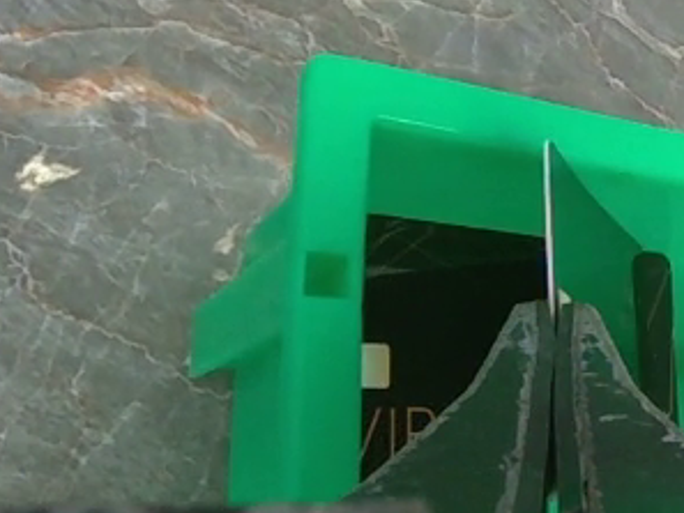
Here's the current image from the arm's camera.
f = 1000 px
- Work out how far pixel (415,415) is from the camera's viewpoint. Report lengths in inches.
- Roughly 7.8 in
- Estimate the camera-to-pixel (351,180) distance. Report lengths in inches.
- Roughly 6.0 in
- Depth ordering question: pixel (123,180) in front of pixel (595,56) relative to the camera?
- Yes
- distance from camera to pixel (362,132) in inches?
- Roughly 6.1 in
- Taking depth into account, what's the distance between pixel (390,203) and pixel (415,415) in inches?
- Roughly 1.7 in
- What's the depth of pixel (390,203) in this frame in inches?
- Roughly 7.4 in
